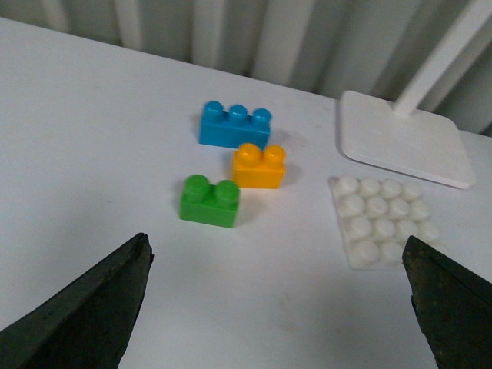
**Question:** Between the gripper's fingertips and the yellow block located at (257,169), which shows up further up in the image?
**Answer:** the yellow block located at (257,169)

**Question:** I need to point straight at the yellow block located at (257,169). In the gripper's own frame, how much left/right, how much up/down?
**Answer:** right 4 millimetres, then down 100 millimetres

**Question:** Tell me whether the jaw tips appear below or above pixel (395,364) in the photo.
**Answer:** above

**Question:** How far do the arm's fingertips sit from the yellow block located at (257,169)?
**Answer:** 276 millimetres

